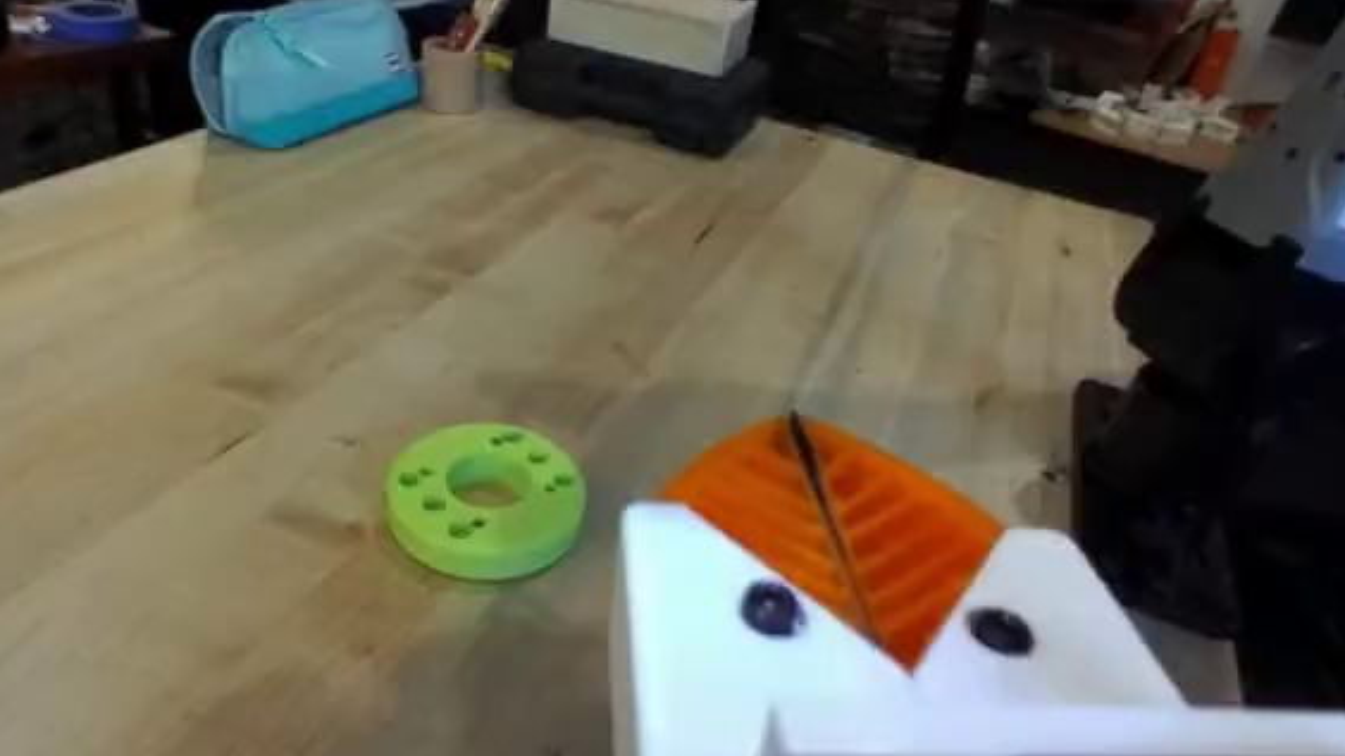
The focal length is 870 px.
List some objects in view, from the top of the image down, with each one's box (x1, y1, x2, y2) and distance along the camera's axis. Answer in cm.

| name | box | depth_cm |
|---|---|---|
| blue tape roll | [43, 0, 138, 43] | 125.1 |
| beige pen cup | [422, 38, 482, 114] | 84.9 |
| black plastic case | [510, 38, 768, 157] | 84.1 |
| green round disc | [386, 422, 587, 580] | 41.0 |

